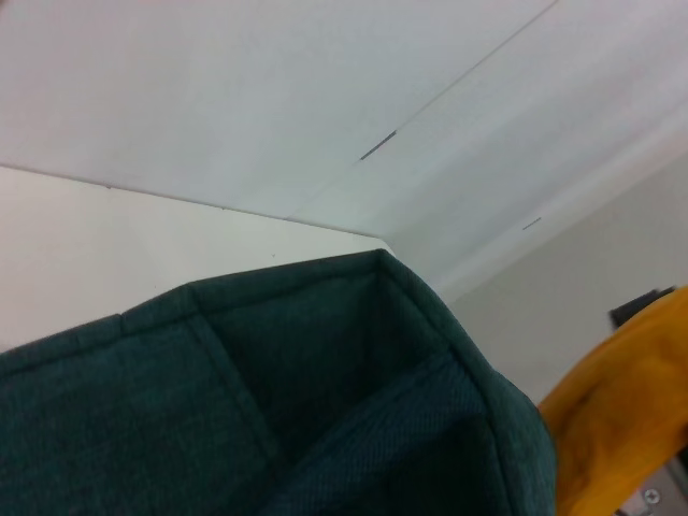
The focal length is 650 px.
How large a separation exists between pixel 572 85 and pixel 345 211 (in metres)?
0.278

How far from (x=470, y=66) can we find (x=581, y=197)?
2.581ft

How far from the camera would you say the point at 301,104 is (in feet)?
1.585

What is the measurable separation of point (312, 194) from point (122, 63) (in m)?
0.291

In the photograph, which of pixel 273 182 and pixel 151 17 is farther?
pixel 273 182

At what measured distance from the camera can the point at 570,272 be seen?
150.5 cm

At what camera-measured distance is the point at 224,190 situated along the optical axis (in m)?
0.546

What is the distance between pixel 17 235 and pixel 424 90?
33.7 centimetres

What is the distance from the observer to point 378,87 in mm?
515

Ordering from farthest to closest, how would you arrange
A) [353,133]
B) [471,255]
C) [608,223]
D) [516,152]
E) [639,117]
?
[608,223], [471,255], [639,117], [516,152], [353,133]

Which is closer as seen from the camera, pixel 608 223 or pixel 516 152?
pixel 516 152

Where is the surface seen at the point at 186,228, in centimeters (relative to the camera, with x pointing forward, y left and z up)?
(51.4, 11.8, 2.6)

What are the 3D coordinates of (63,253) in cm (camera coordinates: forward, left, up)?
(39.5, 16.3, 0.5)

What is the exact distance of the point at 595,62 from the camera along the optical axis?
0.684 m

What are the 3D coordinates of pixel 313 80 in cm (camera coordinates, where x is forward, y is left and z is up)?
(46.3, 1.7, 12.8)

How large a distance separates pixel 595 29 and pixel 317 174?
28.8 centimetres

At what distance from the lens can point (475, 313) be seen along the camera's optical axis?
1.583m

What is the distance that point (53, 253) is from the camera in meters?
0.388

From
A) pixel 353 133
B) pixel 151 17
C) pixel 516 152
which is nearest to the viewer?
pixel 151 17

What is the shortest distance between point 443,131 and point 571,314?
0.994m

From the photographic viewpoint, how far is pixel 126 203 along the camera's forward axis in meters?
0.470

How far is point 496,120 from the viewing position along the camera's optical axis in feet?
2.274

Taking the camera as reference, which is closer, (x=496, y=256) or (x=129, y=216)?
(x=129, y=216)
